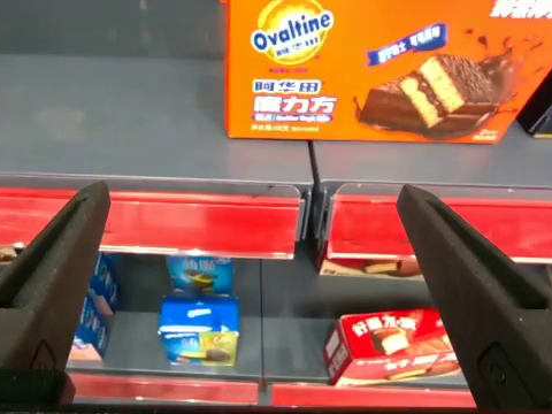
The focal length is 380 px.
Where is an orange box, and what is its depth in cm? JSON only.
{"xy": [421, 70], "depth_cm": 21.0}
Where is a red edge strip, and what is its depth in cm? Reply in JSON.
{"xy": [97, 385], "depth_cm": 55.7}
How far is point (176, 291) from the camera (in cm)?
61.2
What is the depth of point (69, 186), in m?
0.234
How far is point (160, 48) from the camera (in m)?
0.322
